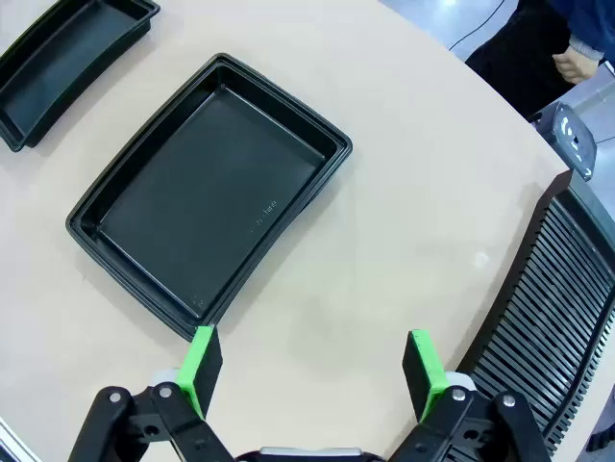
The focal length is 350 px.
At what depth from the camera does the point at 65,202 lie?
0.246 m

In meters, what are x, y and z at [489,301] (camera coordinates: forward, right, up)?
(0.292, 0.173, -0.059)

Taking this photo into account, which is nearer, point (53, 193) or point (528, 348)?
point (53, 193)

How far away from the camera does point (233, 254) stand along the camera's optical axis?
0.855 feet

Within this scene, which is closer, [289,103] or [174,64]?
[289,103]

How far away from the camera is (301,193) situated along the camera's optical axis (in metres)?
0.265

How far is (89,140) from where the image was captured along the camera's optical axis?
256 mm

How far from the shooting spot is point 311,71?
0.984ft

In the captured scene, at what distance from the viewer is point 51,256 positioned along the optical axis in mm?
237

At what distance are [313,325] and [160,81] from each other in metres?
0.255

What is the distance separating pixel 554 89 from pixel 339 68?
810 millimetres

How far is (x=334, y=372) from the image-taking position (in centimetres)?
26.2

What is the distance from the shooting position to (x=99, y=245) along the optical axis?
0.727ft

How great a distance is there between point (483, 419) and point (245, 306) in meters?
0.202

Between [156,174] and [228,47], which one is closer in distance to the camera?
[156,174]

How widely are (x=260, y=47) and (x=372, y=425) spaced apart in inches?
14.11

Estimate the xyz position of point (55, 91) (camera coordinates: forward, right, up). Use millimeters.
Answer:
(255, -252, 147)

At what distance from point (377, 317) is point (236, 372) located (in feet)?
0.396

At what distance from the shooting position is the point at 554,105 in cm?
102.0

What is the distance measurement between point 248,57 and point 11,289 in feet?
1.015

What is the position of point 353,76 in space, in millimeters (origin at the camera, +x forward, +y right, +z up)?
(306, 44, 158)

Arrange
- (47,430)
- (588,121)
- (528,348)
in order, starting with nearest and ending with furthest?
(47,430) < (528,348) < (588,121)

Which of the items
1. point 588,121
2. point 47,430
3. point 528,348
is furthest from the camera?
point 588,121
